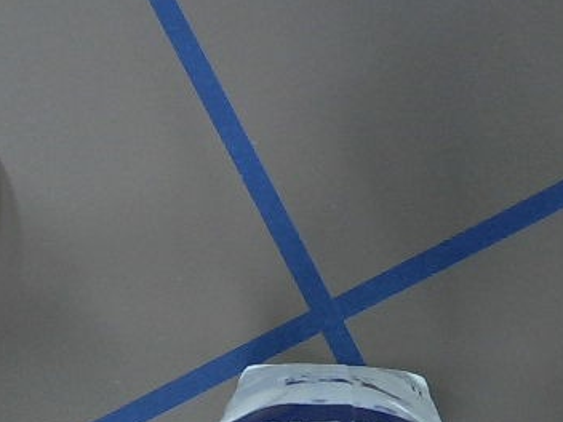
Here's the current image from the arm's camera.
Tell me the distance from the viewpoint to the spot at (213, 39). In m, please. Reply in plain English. The camera sees the spot at (213, 39) at a depth of 0.311 m.
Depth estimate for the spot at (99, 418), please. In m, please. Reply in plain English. Seen from the camera, the spot at (99, 418) lies at a depth of 0.303 m.
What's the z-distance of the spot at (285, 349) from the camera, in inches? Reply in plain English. The distance between the lens and the spot at (285, 349) is 11.8 in.
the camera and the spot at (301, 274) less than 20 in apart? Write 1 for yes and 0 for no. 1
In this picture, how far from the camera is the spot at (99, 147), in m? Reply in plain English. The distance between the lens and the spot at (99, 147) is 0.310 m.
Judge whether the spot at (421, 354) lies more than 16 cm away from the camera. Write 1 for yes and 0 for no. 1
